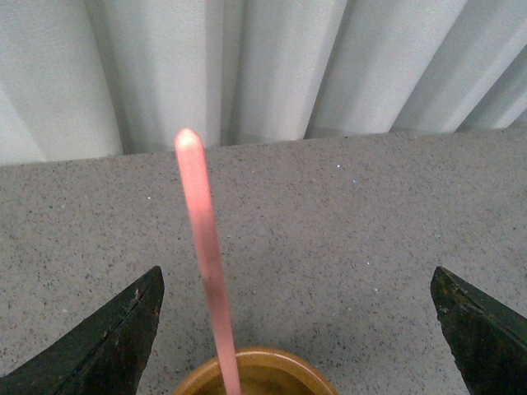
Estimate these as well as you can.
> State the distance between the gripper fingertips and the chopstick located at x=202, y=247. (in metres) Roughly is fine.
0.03
